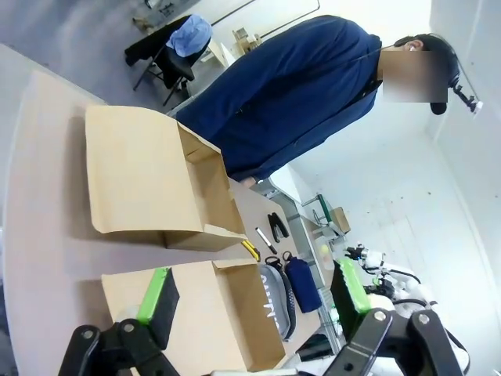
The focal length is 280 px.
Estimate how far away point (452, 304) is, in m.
2.53
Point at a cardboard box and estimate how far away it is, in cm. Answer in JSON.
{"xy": [159, 179], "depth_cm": 44.3}
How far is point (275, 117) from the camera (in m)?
0.81
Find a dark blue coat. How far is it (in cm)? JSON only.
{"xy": [277, 103], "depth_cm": 78.8}
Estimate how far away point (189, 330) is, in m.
0.36
